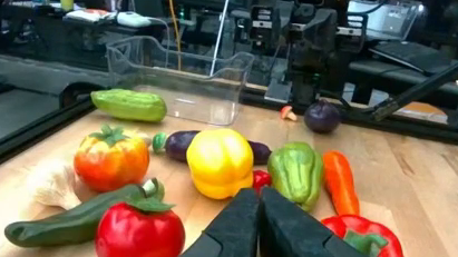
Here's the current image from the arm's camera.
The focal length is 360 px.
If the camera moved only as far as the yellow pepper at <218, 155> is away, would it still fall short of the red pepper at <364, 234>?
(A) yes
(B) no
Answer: (B)
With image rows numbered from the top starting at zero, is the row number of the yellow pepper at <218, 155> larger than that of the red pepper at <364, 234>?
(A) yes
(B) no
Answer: (B)
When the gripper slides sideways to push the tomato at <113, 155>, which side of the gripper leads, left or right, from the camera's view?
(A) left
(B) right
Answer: (A)
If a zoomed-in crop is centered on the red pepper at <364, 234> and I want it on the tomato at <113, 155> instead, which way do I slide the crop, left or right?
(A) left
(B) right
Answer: (A)
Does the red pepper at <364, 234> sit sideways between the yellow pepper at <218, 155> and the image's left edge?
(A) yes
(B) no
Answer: (B)
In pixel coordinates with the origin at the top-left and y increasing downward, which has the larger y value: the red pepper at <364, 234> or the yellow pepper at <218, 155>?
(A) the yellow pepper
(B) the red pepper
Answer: (B)
